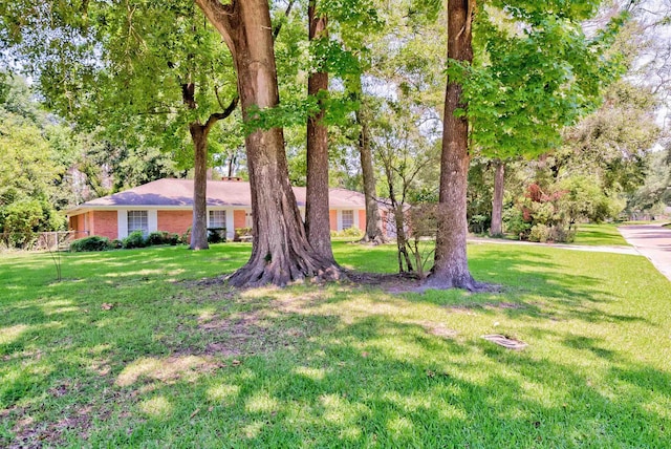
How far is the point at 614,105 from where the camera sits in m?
19.9

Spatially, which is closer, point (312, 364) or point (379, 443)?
point (379, 443)

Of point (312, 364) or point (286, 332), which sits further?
point (286, 332)

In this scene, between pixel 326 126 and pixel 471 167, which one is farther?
pixel 471 167

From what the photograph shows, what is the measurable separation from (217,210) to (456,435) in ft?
73.2

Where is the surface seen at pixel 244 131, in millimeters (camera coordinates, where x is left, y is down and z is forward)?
(1709, -1748, 7277)

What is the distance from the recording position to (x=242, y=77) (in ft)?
25.2

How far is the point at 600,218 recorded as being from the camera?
2962cm

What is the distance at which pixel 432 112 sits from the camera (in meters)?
12.3

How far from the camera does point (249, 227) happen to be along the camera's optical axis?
2417 cm

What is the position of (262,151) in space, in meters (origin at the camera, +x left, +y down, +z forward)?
(1.44, -1.44, 7.63)

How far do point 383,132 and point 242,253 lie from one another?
23.9 ft

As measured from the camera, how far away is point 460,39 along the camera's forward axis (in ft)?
23.2

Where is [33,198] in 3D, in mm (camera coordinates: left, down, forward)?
(17437, -1481, 22266)

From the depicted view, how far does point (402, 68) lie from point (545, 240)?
1306 cm

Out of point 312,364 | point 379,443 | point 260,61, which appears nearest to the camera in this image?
point 379,443

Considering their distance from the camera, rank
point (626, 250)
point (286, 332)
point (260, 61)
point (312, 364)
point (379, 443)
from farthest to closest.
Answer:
point (626, 250), point (260, 61), point (286, 332), point (312, 364), point (379, 443)

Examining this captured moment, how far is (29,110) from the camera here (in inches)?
1223

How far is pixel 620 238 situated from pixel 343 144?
17.6 m

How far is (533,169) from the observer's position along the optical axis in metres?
25.7

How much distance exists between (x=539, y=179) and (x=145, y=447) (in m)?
24.9

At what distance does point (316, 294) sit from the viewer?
21.7 feet

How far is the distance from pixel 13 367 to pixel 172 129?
13048 millimetres
